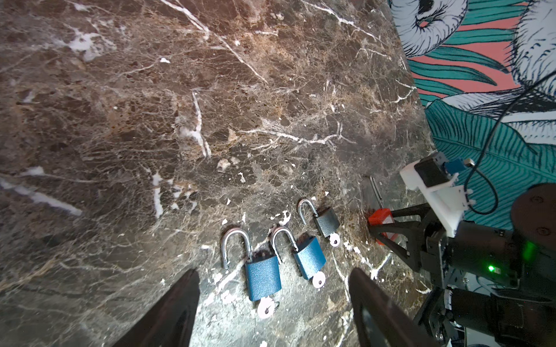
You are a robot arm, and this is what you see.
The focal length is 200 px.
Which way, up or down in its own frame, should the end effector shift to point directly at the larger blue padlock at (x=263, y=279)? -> down
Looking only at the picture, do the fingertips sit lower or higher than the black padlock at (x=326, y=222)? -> lower
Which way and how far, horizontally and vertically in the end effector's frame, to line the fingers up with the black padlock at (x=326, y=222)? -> 79 millimeters right, 97 millimeters down
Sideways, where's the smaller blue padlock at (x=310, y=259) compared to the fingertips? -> 50 millimeters right
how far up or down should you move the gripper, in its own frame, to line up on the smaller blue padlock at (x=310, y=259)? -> 117 millimeters down
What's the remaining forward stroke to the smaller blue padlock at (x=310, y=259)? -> 107 millimeters
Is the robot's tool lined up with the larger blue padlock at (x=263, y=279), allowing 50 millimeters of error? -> no
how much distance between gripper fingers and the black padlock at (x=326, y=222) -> 194 millimeters
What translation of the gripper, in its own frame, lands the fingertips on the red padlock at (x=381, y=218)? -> 187 millimeters right, 130 millimeters down, 191 millimeters forward
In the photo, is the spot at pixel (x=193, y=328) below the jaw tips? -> yes
